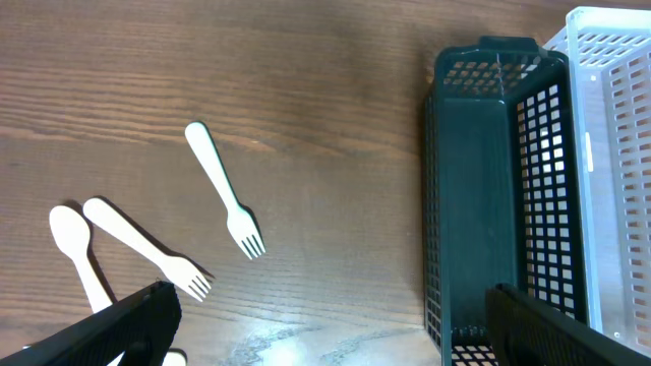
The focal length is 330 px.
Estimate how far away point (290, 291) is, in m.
0.346
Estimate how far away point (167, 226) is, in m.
0.348
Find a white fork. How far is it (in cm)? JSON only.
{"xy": [240, 224], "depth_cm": 34.5}
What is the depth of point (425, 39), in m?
0.387
